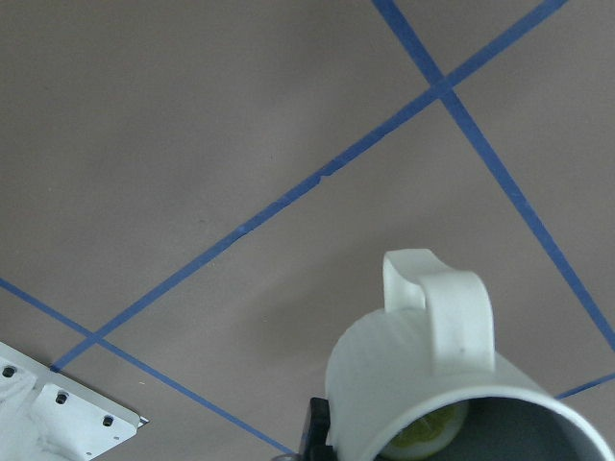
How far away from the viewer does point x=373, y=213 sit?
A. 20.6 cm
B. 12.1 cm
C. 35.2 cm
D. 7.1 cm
C. 35.2 cm
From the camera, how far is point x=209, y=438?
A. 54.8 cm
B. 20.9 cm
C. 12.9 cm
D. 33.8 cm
A. 54.8 cm
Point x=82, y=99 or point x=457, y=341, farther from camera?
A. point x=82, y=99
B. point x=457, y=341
A. point x=82, y=99
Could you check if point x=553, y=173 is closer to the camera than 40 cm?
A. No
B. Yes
B. Yes
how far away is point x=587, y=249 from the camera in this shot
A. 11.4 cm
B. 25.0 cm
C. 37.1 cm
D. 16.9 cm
C. 37.1 cm
